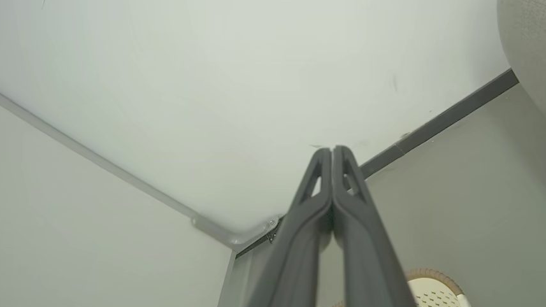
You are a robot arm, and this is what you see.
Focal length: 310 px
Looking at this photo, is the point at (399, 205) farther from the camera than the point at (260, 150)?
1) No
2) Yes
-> 1) No
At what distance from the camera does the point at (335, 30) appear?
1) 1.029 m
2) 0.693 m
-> 2) 0.693 m
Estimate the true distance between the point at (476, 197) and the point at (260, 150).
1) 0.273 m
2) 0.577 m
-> 2) 0.577 m
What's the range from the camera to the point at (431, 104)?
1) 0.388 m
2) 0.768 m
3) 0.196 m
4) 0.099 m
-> 2) 0.768 m
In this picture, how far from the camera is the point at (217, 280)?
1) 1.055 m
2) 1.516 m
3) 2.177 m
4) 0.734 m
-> 1) 1.055 m
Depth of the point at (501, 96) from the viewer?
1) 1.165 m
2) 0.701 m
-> 2) 0.701 m
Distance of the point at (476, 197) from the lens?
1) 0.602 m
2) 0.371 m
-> 1) 0.602 m
